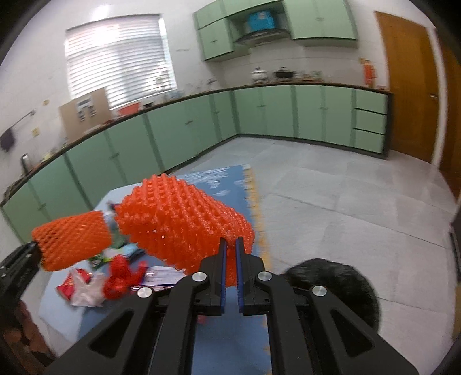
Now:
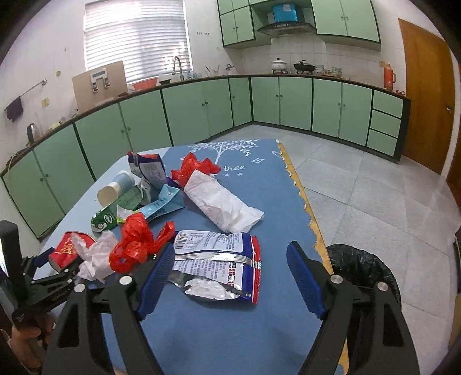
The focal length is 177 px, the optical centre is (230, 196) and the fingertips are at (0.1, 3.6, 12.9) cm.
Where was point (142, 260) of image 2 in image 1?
[125, 292]
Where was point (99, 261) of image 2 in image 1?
[95, 292]
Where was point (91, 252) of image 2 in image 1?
[88, 285]
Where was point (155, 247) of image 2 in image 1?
[134, 281]
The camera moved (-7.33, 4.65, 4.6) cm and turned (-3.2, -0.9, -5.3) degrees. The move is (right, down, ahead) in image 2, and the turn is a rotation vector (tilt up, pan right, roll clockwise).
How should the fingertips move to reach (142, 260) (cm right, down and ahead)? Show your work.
Match in image 1: (125, 292)
Lens distortion: too large to triangulate
Depth by eye ≈ 16.6 cm
Right of the camera ≈ -9.6 cm
Down from the camera ≈ 6.9 cm
Offset = (right, down, depth) - fingertips = (-9.6, 6.9, 16.6) - (0.1, 3.6, 12.9) = (-9.7, 3.3, 3.7) cm
Would closing now pinch that exact spot? no
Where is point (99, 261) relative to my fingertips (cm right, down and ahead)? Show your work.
Match in image 1: (95, 292)
Lens distortion: too large to triangulate
Depth by eye ≈ 16.7 cm
Right of the camera ≈ -16.7 cm
Down from the camera ≈ 8.3 cm
Offset = (right, down, depth) - fingertips = (-16.7, 8.3, 16.7) - (0.1, 3.6, 12.9) = (-16.8, 4.7, 3.8) cm
Would closing now pinch that exact spot? no
